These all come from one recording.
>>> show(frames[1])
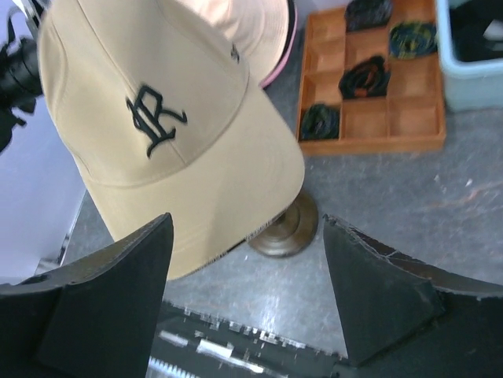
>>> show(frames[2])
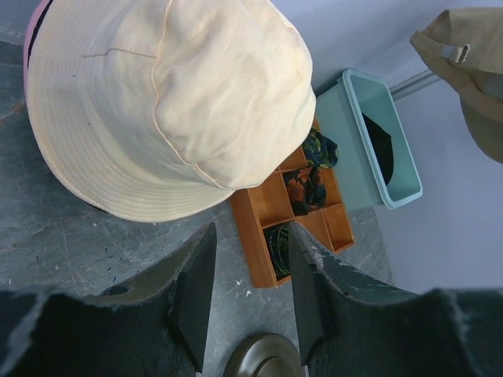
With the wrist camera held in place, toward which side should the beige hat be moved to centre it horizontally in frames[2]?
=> right
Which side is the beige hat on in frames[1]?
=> left
